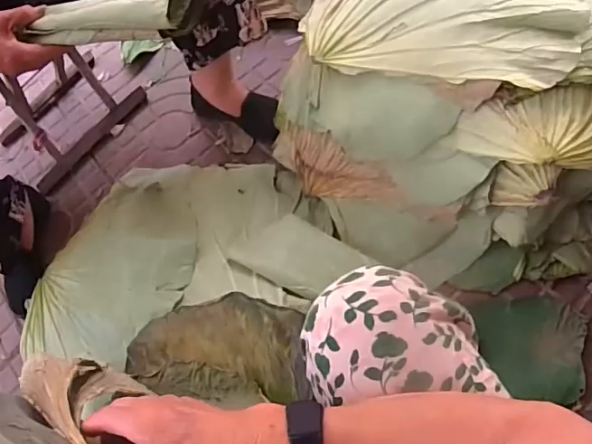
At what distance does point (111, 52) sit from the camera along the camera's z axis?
1244mm

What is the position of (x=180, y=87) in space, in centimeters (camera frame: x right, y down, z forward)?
(-25.6, -27.9, 115.9)

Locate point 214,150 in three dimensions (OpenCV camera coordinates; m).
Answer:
(-0.157, -0.133, 1.048)

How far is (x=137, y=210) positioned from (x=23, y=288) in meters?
0.26

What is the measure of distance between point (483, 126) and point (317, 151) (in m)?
0.28

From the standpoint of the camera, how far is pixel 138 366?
2.368 ft

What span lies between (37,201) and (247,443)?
817 millimetres

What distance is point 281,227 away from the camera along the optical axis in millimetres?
858

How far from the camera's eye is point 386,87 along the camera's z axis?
726 millimetres

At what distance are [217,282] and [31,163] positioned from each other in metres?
0.62

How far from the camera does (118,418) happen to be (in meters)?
0.38

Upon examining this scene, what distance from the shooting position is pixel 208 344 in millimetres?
700

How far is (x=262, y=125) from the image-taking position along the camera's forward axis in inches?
40.13

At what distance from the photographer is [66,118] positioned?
117.3cm

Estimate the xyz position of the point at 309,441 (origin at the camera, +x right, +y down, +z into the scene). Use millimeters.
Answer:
(3, 141, 343)

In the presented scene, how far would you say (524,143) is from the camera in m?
0.64
